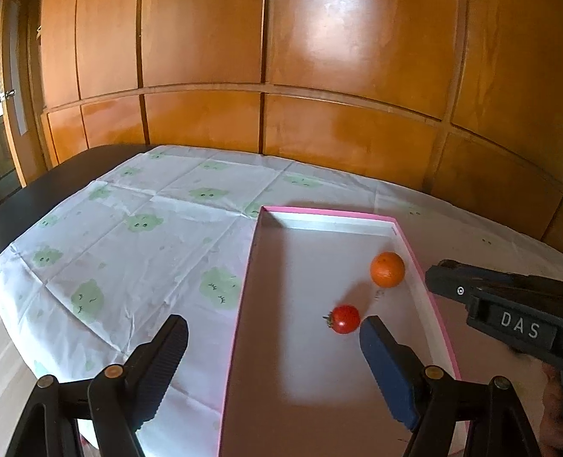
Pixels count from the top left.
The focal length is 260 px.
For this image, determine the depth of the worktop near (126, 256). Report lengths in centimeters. 28.9 centimeters
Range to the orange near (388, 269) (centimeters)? 25.2 centimeters
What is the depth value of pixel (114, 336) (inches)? 7.7 inches
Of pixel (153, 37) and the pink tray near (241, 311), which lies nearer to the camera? the pink tray near (241, 311)
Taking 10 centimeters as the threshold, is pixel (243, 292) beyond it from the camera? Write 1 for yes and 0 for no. 1
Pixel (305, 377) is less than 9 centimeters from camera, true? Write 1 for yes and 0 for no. 0
